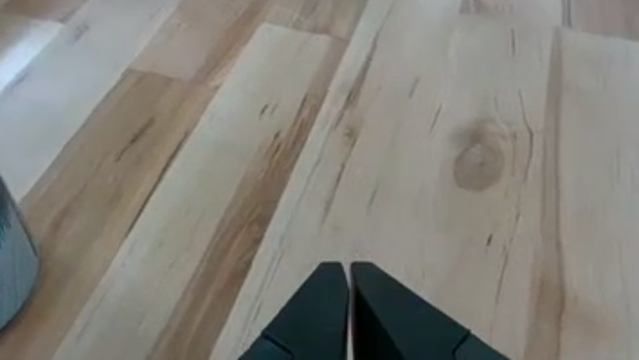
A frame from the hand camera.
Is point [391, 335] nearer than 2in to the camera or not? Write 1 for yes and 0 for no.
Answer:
0
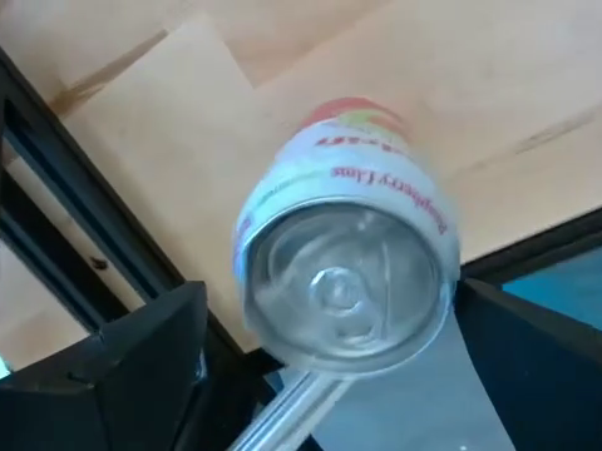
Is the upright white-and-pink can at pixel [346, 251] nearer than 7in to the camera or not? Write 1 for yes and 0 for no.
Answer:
1
